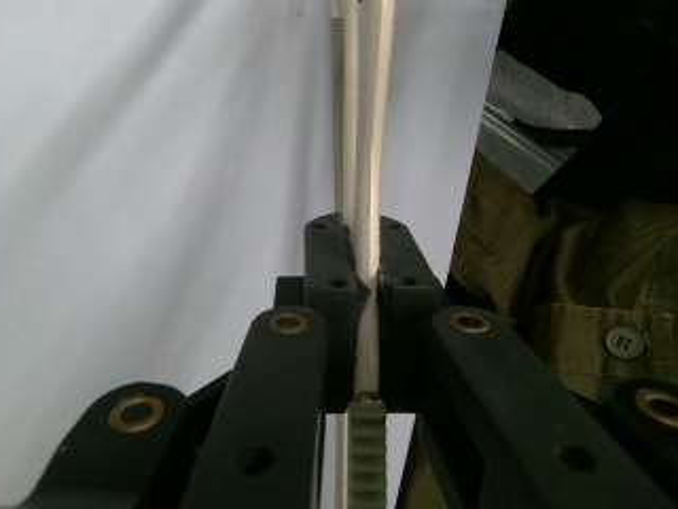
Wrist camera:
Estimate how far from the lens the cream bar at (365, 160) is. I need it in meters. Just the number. 0.090
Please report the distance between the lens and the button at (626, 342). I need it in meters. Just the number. 0.239
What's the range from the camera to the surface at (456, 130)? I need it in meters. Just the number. 0.276
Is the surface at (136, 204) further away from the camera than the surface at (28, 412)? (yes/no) Yes.
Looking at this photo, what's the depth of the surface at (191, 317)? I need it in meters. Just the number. 0.168
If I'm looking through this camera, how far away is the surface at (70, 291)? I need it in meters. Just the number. 0.153
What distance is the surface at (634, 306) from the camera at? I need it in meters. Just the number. 0.249
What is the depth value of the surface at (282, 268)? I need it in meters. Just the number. 0.192
